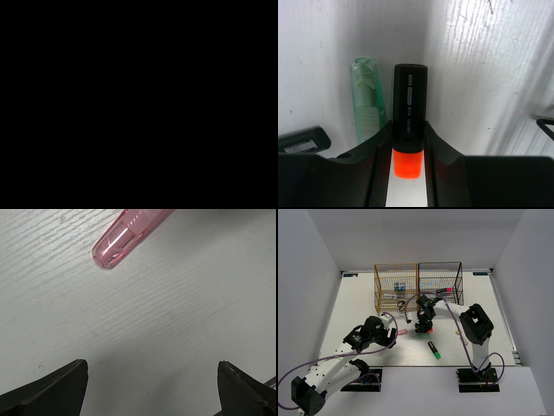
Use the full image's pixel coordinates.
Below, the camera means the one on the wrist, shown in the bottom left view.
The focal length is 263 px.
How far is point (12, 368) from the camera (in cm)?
22.3
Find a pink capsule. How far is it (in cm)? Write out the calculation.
Position in the image: (134, 223)
Opposite edges: (121, 212), (147, 235)
Size in the image = √((147 - 121)² + (235 - 212)²) = 35 px
Physical size ≈ 2.7 cm
Distance = focal length · physical size / size in the image = 263 · 2.7 / 35 = 20.3 cm
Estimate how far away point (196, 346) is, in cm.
25.0
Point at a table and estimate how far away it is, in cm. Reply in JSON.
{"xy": [232, 300], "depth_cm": 24.7}
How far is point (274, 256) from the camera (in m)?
0.246
